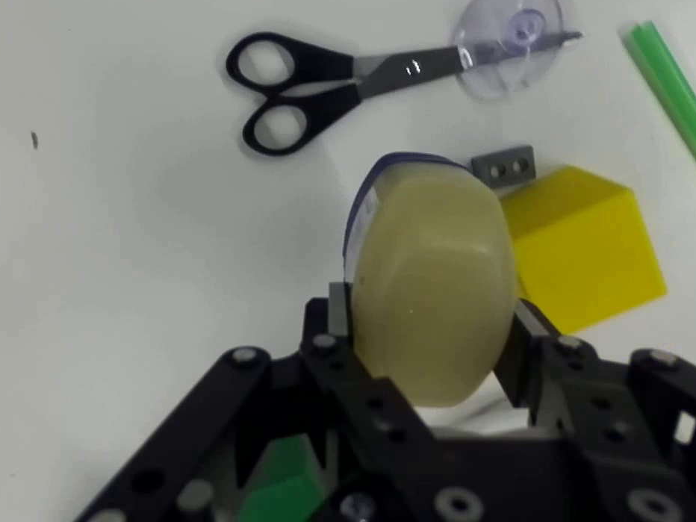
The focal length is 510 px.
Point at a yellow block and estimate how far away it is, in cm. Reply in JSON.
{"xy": [587, 265], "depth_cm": 19.4}
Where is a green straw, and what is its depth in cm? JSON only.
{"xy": [643, 41], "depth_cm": 20.9}
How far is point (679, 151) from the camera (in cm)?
22.8
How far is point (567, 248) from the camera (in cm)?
19.2
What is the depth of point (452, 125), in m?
0.226
